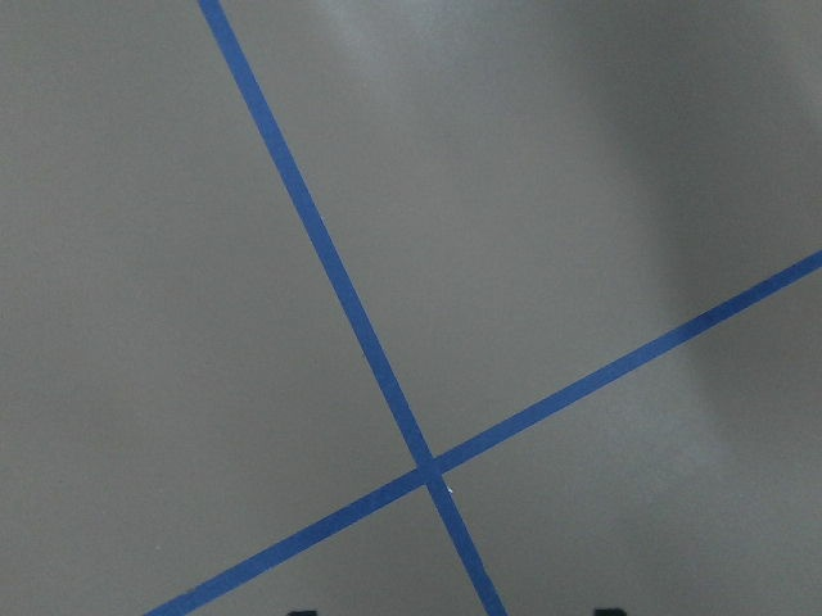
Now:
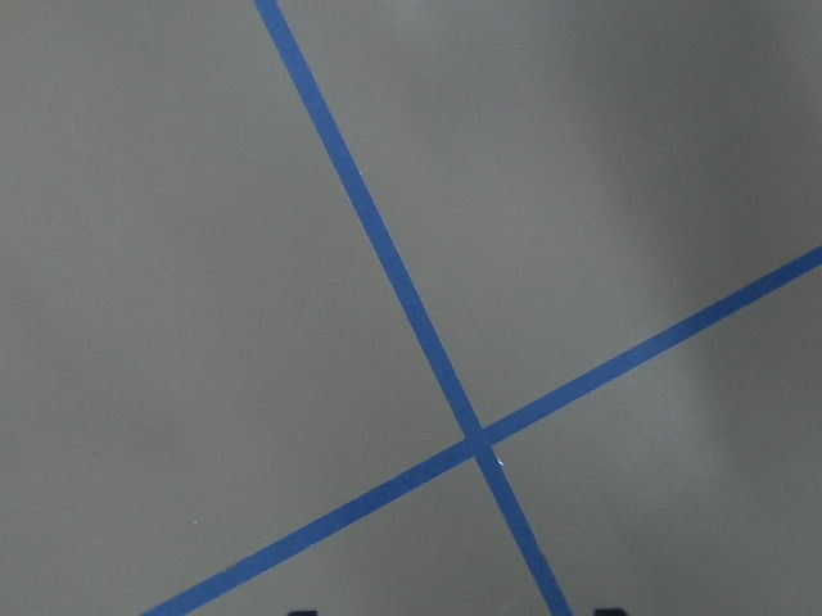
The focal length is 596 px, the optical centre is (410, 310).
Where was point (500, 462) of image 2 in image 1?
[449, 490]
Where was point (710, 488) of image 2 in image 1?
[646, 513]
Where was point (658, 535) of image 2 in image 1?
[597, 558]
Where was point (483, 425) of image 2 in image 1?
[434, 455]
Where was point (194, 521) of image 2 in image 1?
[159, 545]
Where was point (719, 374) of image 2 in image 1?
[655, 407]
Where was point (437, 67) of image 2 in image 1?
[396, 122]
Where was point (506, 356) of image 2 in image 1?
[457, 389]
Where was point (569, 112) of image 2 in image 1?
[518, 165]
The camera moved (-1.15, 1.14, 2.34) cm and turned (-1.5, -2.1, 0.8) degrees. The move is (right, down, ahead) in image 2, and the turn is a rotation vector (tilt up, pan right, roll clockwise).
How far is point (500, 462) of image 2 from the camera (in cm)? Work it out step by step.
Match in image 1: (449, 490)
Lens distortion: small
Without the rotation = (449, 490) rotated by (1.5, 2.1, -0.8) degrees = (473, 473)
Parallax in x = 473 - 500 = -27 px
Pixels from centre = 473 - 410 = 63 px
Depth = (focal length · move right - pixels from centre · move ahead) / parallax = (596 · (-1.15) - 63 · 2.34) / (-27) = (-685.4 - 147.42) / (-27) = -832.82 / (-27) = 30.8 cm
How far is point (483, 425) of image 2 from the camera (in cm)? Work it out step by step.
Match in image 1: (434, 455)
Lens distortion: small
Without the rotation = (434, 455) rotated by (1.5, 2.1, -0.8) degrees = (458, 438)
Parallax in x = 458 - 483 = -25 px
Pixels from centre = 458 - 410 = 48 px
Depth = (focal length · move right - pixels from centre · move ahead) / parallax = (596 · (-1.15) - 48 · 2.34) / (-25) = (-685.4 - 112.32) / (-25) = -797.72 / (-25) = 31.9 cm
